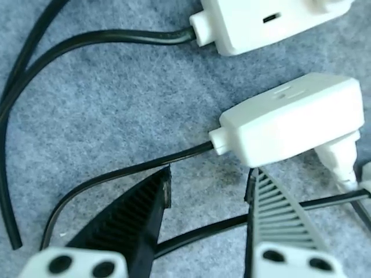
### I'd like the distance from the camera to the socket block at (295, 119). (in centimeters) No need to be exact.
9

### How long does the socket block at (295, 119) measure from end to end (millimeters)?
56

